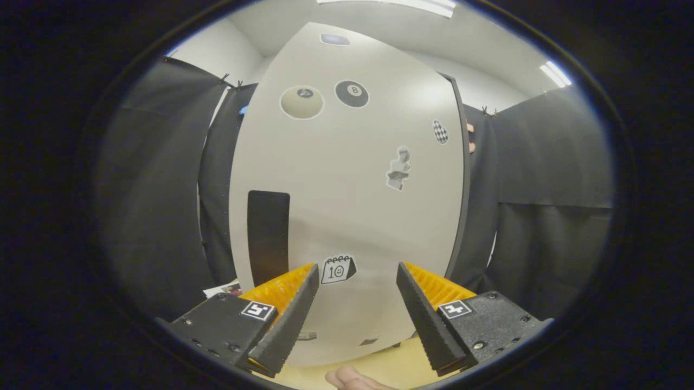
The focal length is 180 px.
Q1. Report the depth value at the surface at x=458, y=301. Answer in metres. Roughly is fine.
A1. 0.07

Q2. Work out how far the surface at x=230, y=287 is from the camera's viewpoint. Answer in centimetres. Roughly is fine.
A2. 47

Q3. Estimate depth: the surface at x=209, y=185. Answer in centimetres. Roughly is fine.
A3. 73

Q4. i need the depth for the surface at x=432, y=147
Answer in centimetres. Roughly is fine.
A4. 25

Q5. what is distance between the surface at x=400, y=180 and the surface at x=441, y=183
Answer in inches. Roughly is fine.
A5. 4

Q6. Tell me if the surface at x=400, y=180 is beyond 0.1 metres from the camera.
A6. Yep

